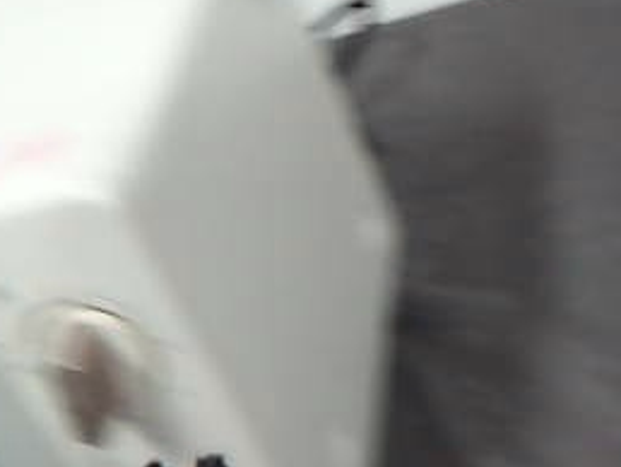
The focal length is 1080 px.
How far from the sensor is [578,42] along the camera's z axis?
64.5 cm

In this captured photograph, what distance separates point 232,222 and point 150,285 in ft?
0.179

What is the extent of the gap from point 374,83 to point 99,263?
1.459 feet

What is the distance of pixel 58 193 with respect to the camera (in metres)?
0.265

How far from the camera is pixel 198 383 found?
295 millimetres

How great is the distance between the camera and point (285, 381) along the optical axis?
338 mm

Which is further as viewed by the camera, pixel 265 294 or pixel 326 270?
pixel 326 270

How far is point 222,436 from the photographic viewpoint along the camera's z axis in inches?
12.12

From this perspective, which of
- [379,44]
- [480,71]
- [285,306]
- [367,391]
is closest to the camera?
[285,306]

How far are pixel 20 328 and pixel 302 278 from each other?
0.110 m

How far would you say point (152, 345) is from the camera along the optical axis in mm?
288

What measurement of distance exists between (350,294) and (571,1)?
348 mm

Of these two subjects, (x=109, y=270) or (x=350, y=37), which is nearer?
(x=109, y=270)

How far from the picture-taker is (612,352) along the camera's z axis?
1.462 feet

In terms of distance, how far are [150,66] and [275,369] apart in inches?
3.90

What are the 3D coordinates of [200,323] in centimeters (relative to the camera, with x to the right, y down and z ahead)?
(-2.9, 2.4, 29.1)

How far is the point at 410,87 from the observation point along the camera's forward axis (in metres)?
0.673

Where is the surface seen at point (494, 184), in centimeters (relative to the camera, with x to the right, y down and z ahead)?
(9.2, -2.5, 56.4)

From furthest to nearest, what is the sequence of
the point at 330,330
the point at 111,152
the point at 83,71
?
the point at 330,330
the point at 83,71
the point at 111,152

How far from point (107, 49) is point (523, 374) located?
22.3 cm

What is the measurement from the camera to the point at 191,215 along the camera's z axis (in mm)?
298

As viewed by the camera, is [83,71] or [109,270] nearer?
[109,270]

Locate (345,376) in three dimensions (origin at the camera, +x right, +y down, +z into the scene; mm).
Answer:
(12, 51, 392)
